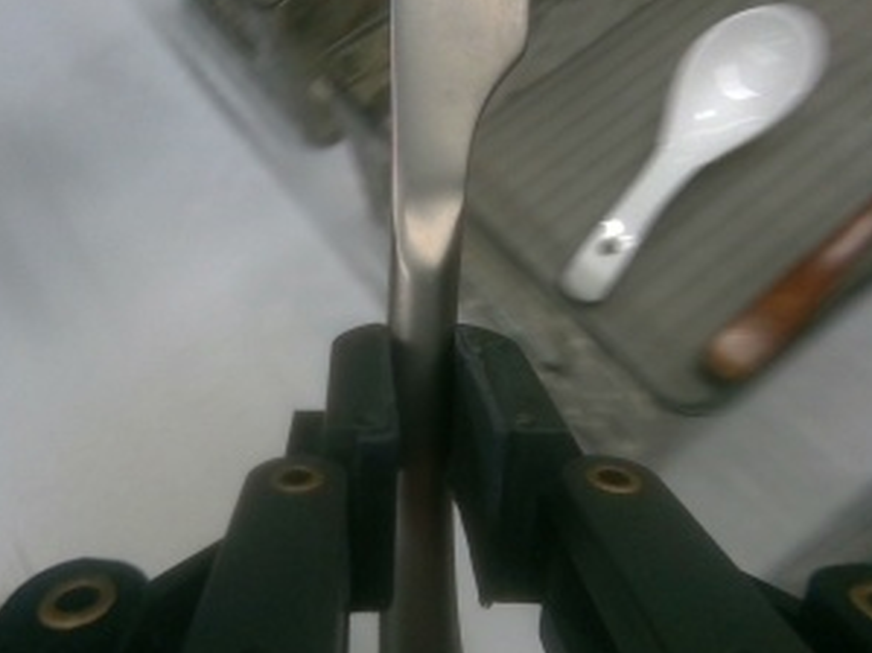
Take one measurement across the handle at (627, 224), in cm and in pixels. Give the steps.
Actual span ≈ 6.2 cm
Edge pixels: (575, 296), (676, 160)
Span in pixels = sqrt((676 - 575)^2 + (296 - 160)^2) = 169 px
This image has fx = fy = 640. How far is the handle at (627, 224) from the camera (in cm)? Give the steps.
Distance = focal length * actual span / span in pixels = 640 * 6.2 / 169 = 23.5 cm
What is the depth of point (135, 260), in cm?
28.0
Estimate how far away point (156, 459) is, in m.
0.239
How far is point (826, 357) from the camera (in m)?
0.207
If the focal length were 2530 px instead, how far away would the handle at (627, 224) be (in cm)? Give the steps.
Distance = focal length * actual span / span in pixels = 2530 * 6.2 / 169 = 92.8 cm
